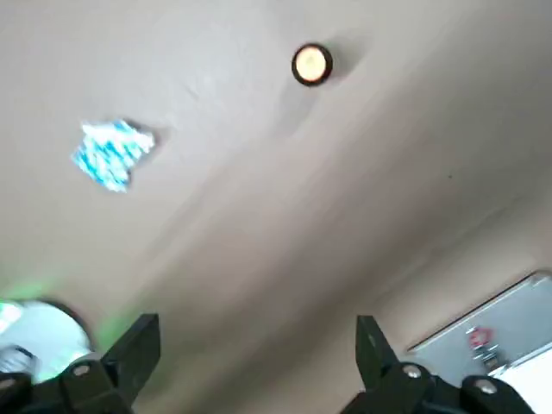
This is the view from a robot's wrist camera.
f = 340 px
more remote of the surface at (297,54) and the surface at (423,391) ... The surface at (297,54)
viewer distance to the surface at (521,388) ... 435 millimetres
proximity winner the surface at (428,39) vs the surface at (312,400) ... The surface at (428,39)
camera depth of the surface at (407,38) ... 393 millimetres
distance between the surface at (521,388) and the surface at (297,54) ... 503 millimetres
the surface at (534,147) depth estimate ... 422 millimetres
